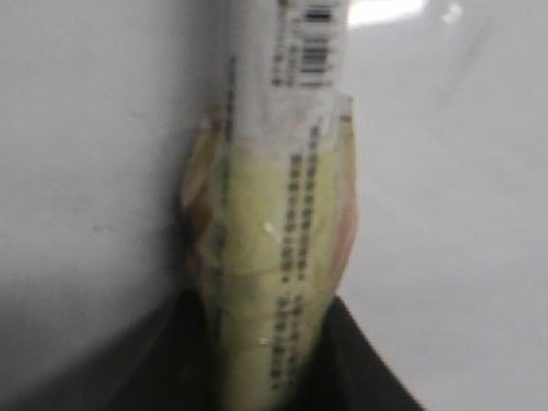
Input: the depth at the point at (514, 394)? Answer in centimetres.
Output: It's 14.6cm away.
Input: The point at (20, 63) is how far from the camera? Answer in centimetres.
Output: Roughly 10.8cm from the viewpoint.
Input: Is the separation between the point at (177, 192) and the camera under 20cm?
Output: yes
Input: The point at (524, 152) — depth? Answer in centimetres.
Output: 12.9cm.
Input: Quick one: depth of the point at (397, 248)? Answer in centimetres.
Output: It's about 13.0cm away.
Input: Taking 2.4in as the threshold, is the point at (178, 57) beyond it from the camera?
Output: yes
